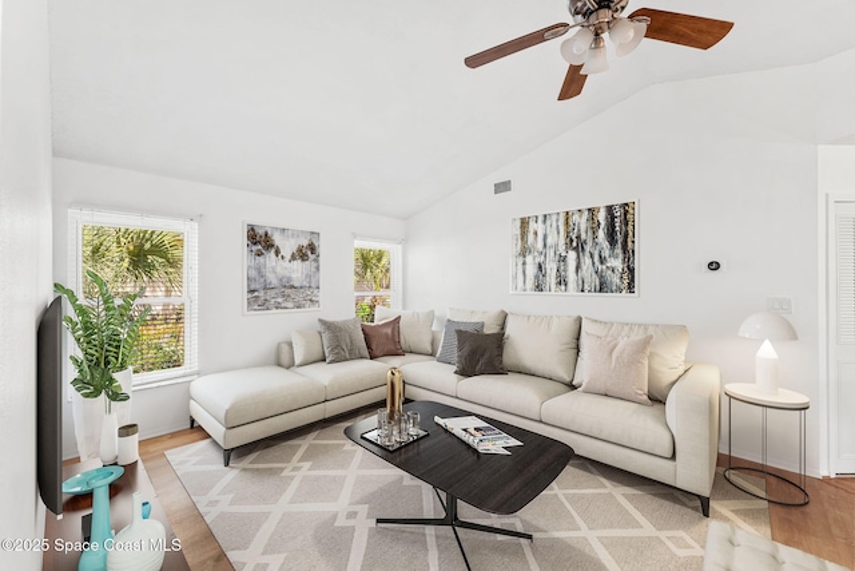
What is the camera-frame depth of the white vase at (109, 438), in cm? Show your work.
Edges: (110, 412), (107, 465)
Real span parallel to the image plane ≈ 28.4 cm
Span in the image = √((110 - 107)² + (465 - 412)²) = 53 px
Focal length ≈ 370 px
Distance = focal length · real span / span in the image = 370 · 28.4 / 53 = 198.3 cm
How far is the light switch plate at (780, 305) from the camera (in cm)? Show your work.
Edges: (766, 305), (792, 305)
Real span parallel to the image plane ≈ 19.1 cm
Span in the image = 792 - 766 = 26 px
Distance = focal length · real span / span in the image = 370 · 19.1 / 26 = 271.8 cm
